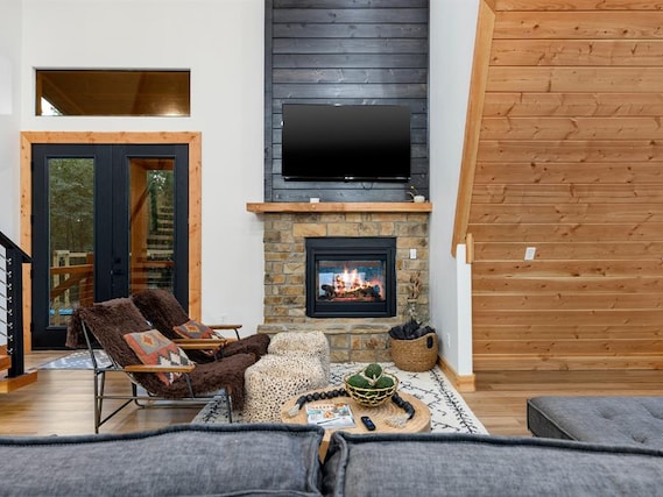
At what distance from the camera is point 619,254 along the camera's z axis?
3.62 m

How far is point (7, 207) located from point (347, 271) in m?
3.68

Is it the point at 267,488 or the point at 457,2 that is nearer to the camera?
the point at 267,488

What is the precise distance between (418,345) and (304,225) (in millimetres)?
1717

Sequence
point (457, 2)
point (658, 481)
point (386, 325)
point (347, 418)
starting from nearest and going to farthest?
1. point (658, 481)
2. point (347, 418)
3. point (457, 2)
4. point (386, 325)

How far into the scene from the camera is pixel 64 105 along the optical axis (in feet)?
17.2

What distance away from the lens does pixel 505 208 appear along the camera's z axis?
338cm

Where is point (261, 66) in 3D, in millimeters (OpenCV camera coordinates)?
(-775, -2023, 5143)

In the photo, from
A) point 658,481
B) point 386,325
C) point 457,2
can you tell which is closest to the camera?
point 658,481

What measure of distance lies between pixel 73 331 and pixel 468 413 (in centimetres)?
266

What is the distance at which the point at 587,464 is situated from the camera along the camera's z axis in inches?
26.4

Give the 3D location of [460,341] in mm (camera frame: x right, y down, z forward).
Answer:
(1061, 764, 3734)

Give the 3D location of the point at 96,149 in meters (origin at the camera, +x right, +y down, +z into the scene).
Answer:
(-2.61, -1.10, 5.19)

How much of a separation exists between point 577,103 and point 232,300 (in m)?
3.84

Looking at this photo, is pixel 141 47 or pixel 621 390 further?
pixel 141 47

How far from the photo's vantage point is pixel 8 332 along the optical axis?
12.0 ft

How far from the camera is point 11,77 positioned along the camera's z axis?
199 inches

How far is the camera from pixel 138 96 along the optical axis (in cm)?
525

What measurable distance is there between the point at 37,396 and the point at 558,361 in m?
4.45

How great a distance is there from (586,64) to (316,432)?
281cm

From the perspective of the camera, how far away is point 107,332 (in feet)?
9.36

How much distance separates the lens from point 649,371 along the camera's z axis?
4115 millimetres

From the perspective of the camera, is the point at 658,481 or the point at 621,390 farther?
the point at 621,390
